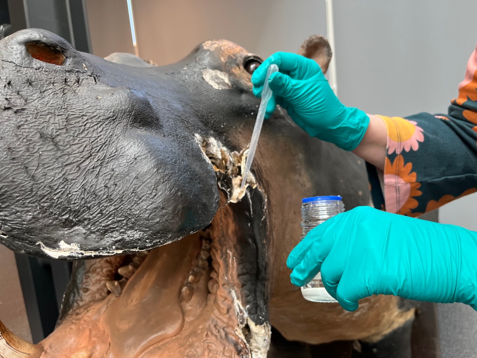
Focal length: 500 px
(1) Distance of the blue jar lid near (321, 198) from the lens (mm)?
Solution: Looks like 505 millimeters.
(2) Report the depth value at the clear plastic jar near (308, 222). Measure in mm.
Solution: Its depth is about 542 millimeters.
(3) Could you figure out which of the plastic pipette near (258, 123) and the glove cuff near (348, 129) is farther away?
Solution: The glove cuff is the farther one.
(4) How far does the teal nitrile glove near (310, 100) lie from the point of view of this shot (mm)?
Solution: Around 624 millimeters.
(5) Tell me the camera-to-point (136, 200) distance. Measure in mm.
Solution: The camera is 373 millimeters from point (136, 200).
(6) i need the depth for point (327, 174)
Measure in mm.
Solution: Depth: 665 millimeters.
